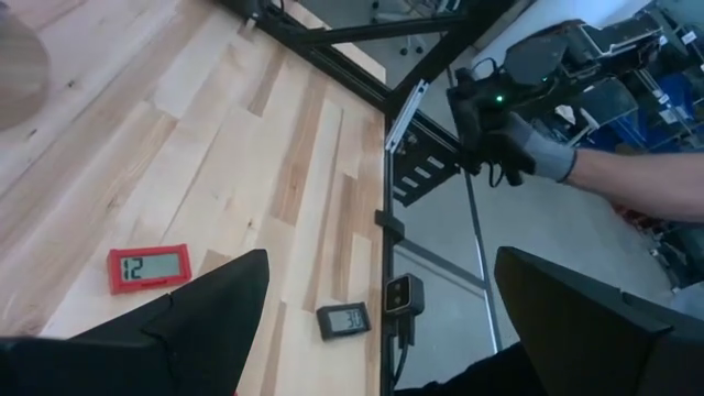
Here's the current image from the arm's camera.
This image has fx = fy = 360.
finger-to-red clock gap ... 287 millimetres
